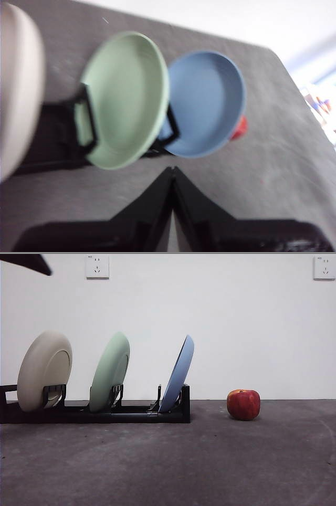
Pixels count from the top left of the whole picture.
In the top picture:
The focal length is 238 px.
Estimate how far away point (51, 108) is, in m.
0.39
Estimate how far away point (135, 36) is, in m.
0.34
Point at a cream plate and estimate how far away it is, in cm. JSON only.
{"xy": [15, 89], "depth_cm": 19.4}
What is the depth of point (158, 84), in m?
0.30
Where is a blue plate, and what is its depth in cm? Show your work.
Location: (204, 102)
Endpoints: (203, 155), (208, 52)
Span in pixels = sqrt((208 - 203)**2 + (155 - 52)**2) = 103 px
True span ~ 18.5 cm
Distance = focal length * true span / span in pixels = 238 * 18.5 / 103 = 42.7 cm
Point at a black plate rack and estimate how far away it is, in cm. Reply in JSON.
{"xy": [58, 131], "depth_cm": 38.3}
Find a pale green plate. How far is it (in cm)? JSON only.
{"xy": [126, 96], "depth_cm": 36.1}
